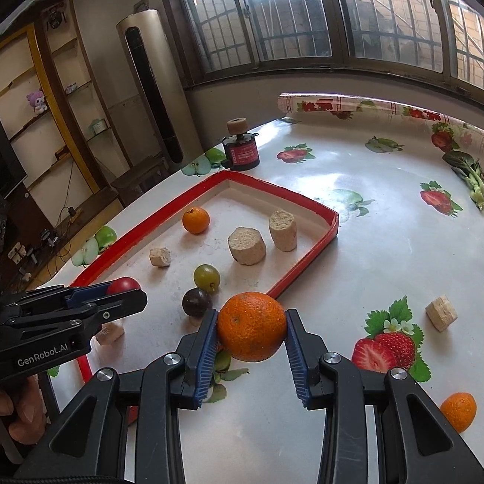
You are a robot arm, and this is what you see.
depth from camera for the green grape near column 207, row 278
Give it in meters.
0.211 m
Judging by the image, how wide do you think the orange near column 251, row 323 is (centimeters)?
3.3 cm
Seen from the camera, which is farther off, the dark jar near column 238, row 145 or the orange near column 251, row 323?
the dark jar
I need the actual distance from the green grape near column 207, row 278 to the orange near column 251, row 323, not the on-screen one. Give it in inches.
4.6 in
